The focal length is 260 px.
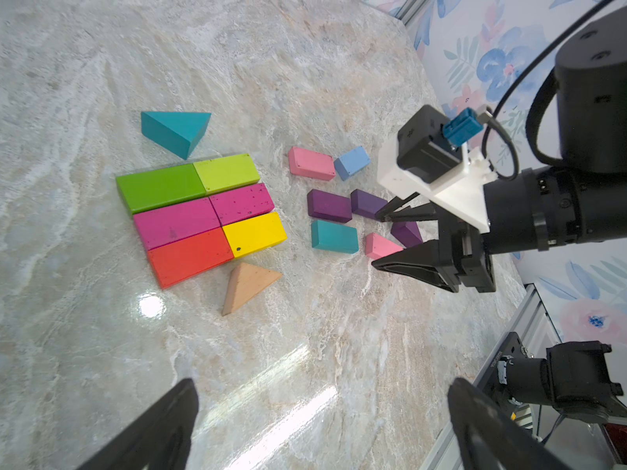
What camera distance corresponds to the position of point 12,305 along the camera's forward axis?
0.175 meters

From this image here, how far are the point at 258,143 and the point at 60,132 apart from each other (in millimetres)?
168

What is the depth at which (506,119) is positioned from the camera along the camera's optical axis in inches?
23.20

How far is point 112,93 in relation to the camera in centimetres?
24.7

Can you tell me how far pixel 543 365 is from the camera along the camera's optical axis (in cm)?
38.1

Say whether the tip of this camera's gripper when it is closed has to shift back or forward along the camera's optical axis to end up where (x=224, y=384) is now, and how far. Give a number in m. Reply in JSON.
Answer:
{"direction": "forward", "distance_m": 0.126}

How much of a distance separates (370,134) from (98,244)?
387mm

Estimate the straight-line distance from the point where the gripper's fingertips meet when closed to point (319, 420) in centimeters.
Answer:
19.6

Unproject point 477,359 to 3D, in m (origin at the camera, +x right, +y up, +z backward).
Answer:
(0.267, -0.189, -0.413)

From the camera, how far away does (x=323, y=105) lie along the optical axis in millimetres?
400

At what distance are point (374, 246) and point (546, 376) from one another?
31.9 centimetres

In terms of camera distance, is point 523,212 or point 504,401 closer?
point 523,212

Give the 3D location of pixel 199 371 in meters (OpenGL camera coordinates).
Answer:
(-0.091, -0.103, -0.215)

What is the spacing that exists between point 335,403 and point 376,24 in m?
0.684

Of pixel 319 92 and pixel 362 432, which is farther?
pixel 319 92

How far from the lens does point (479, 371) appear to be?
0.408 meters

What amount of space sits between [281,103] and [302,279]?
0.726ft

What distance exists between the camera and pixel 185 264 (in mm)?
220

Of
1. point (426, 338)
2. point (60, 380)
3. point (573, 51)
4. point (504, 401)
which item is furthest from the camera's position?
point (504, 401)

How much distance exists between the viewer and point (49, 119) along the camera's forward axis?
0.216 meters

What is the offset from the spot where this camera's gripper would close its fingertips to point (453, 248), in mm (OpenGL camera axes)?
(107, 42, -108)

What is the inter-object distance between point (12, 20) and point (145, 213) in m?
0.180

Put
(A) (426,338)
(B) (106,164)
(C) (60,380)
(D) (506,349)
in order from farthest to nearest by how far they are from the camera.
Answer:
1. (D) (506,349)
2. (A) (426,338)
3. (B) (106,164)
4. (C) (60,380)

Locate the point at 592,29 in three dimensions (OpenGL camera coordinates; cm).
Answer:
(15.6, 10.7, -14.2)

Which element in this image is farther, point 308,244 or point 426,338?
point 426,338

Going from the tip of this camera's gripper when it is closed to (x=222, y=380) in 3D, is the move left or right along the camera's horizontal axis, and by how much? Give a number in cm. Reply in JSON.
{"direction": "left", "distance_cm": 7.9}

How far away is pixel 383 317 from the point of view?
0.335 m
